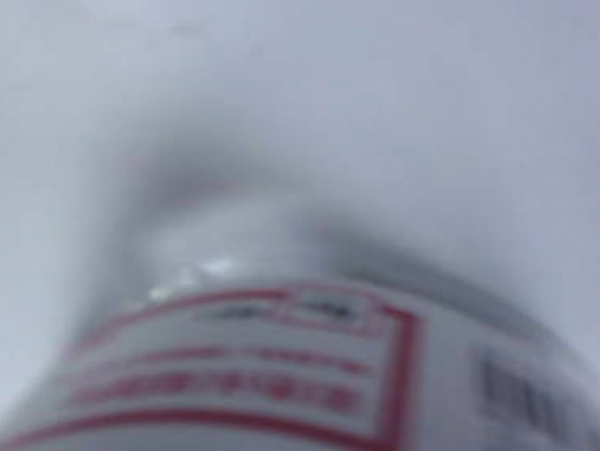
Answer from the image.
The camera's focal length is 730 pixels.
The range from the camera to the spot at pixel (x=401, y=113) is 9.0 centimeters.
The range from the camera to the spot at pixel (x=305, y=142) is 9.4 centimeters.
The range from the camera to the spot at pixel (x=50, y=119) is 10.0 centimeters.
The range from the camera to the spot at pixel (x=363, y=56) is 8.8 centimeters.
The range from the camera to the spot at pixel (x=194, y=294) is 9.9 centimeters.
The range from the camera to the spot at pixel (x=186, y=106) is 9.5 centimeters.
